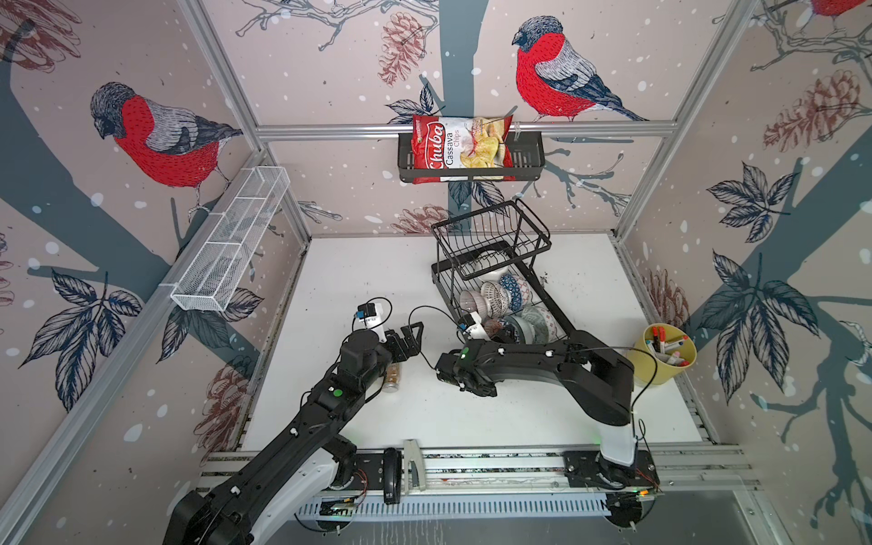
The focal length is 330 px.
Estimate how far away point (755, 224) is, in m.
0.712
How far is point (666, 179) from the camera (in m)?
1.024
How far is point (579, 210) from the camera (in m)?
1.205
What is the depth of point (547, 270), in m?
1.125
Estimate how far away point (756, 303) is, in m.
0.719
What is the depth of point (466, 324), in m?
0.774
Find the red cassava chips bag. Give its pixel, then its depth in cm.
(438, 142), 88.9 cm
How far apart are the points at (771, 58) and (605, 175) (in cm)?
46.1
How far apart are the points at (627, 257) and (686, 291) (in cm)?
29.6
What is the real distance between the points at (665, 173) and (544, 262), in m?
0.457
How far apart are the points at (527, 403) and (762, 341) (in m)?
0.526
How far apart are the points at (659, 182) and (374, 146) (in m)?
0.909
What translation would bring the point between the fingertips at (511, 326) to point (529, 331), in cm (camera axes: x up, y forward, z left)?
-2.1, 4.1, -5.8
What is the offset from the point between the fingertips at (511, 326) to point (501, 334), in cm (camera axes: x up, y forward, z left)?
0.1, -9.3, 4.1
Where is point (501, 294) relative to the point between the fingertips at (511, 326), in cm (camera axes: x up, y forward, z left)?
7.3, 8.3, 1.2
